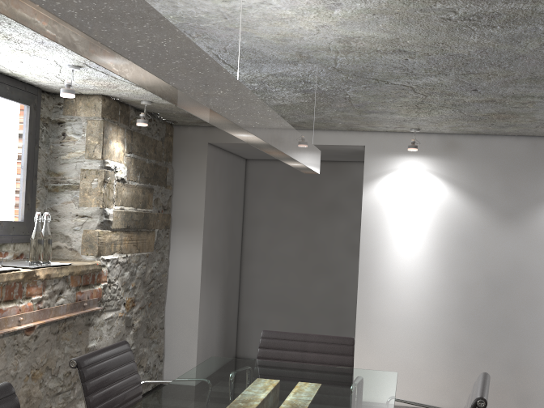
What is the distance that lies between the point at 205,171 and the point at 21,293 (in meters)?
2.43

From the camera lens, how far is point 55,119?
4.73 metres

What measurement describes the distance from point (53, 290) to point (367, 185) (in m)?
2.64

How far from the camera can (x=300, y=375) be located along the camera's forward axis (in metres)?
3.18

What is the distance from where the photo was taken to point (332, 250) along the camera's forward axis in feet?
23.2

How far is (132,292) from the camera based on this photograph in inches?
205

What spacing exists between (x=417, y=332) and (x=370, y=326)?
1.21 feet

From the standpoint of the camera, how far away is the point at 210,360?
11.2ft

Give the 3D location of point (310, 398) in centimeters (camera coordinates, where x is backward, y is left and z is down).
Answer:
(-275, -15, 75)

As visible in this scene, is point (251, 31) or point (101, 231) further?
point (101, 231)

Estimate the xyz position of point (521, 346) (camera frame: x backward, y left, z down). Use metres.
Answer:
(-5.40, -1.91, 1.09)

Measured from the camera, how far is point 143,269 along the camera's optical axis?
5397 millimetres

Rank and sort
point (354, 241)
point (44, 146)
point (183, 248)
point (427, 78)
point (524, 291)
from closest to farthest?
point (427, 78), point (44, 146), point (524, 291), point (183, 248), point (354, 241)

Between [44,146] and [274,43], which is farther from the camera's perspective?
[44,146]

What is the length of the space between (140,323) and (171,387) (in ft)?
8.42

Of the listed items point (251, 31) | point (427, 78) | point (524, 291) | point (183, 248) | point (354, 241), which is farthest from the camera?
point (354, 241)

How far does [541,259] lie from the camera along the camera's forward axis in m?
5.40

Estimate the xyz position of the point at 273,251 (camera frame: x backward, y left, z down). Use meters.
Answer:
(-7.20, -0.01, 0.48)

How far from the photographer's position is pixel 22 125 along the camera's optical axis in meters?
4.43

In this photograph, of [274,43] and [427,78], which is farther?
[427,78]

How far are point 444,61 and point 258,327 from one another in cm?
447

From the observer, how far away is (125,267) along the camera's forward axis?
200 inches

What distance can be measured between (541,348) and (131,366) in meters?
3.53
